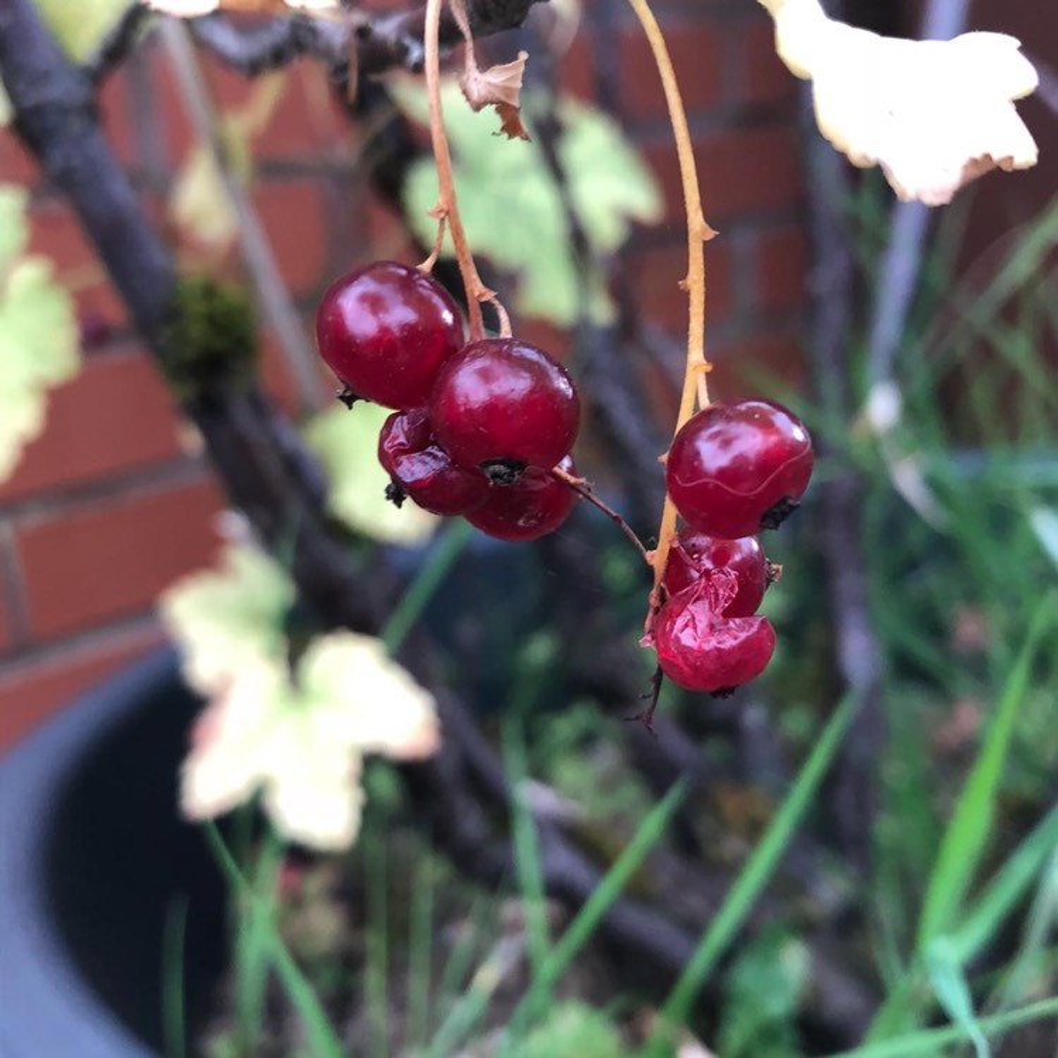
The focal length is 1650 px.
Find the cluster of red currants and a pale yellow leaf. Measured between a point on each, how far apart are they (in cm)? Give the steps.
Cluster of red currants: pixel (721, 539), depth ≈ 12.5 cm
Pale yellow leaf: pixel (227, 617), depth ≈ 20.9 cm
Difference in the image plane ≈ 5.4 cm
Depth difference = 20.9 − 12.5 = 8.4 cm
Straight-line distance = √(difference in the image plane² + depth difference²) = √(5.4² + 8.4²) = 10.0 cm
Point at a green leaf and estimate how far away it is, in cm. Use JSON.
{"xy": [536, 198], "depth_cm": 21.8}
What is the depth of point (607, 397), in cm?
21.1
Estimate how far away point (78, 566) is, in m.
0.266
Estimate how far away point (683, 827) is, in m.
0.224
